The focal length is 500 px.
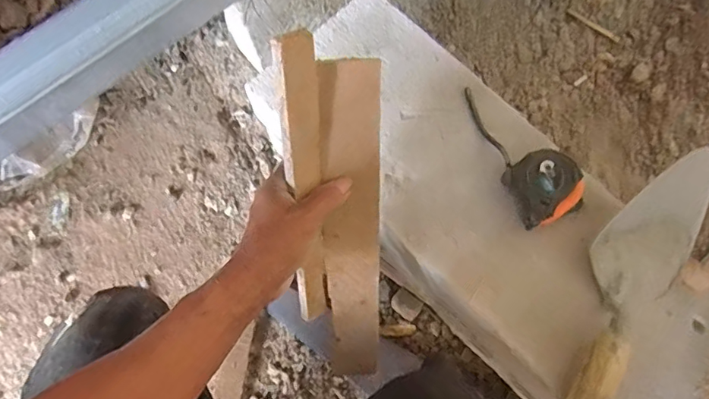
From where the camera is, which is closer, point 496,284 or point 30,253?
point 496,284

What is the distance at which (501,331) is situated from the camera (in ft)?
1.61

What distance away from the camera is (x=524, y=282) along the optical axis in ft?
1.64

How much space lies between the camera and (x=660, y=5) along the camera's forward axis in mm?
849

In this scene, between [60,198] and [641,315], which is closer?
[641,315]

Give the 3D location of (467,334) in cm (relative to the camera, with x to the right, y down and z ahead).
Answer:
(12.9, 15.4, 57.3)

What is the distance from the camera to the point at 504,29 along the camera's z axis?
0.83 meters

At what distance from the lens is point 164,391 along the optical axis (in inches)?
13.19

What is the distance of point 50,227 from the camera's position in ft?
2.44

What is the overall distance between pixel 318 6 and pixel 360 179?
389 millimetres

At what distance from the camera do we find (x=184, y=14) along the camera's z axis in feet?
1.45

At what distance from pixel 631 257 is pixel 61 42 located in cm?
57.2

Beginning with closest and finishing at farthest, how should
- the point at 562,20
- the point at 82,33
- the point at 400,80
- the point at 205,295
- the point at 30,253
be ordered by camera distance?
the point at 205,295
the point at 82,33
the point at 400,80
the point at 30,253
the point at 562,20

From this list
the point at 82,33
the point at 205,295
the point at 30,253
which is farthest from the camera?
the point at 30,253

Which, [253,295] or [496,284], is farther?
[496,284]

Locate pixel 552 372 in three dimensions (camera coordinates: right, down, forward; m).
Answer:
(0.186, 0.163, 0.475)

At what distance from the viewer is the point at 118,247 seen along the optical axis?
74.1 cm

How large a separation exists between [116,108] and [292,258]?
0.57 meters

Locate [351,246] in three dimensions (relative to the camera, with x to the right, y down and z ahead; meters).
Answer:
(-0.002, 0.043, 0.460)

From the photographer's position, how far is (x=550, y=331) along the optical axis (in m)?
0.48

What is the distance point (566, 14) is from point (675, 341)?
576mm

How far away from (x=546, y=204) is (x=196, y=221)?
493 millimetres
